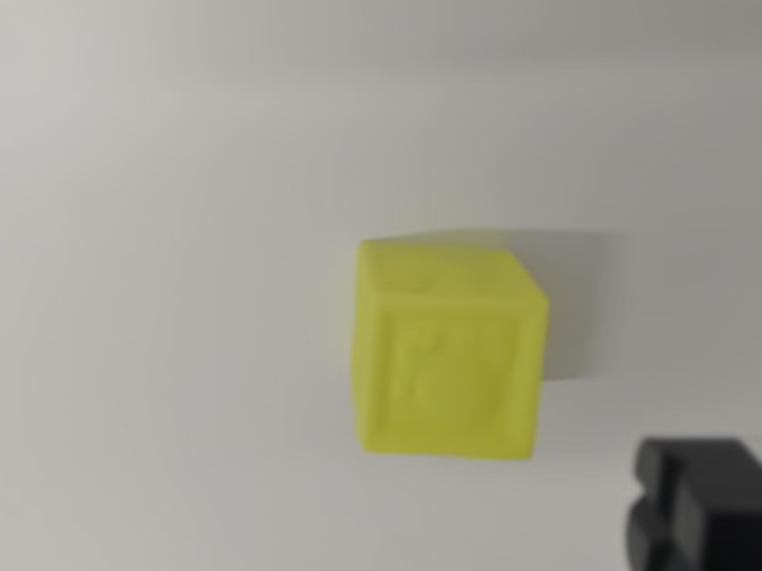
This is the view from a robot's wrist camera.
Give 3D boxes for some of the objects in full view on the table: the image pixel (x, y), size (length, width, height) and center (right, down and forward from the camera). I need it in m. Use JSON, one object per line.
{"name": "yellow cube", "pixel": [447, 350], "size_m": [0.057, 0.056, 0.050], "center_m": [0.018, 0.018, 0.316]}

